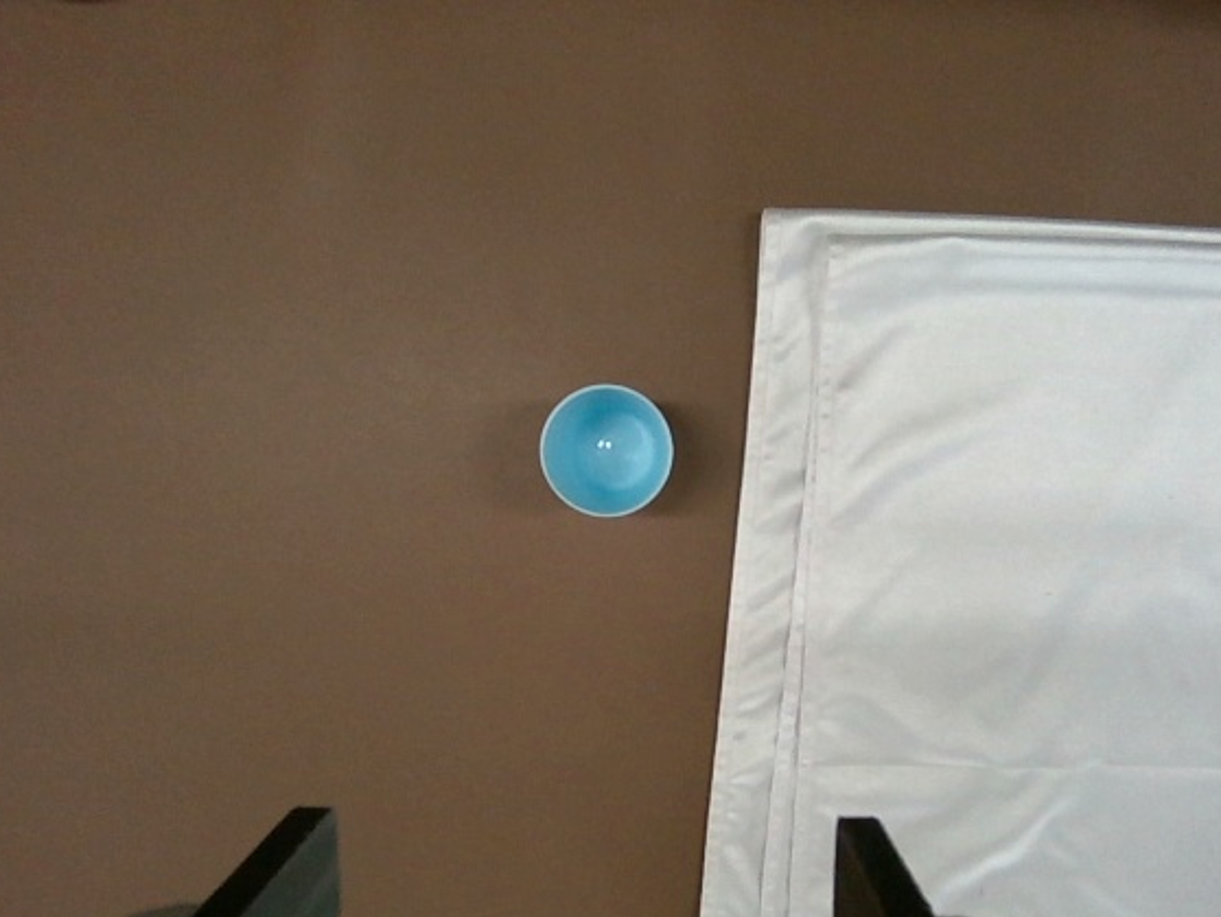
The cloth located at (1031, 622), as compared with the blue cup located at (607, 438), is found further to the right in the image.
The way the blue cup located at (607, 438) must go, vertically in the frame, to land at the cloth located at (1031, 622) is down.
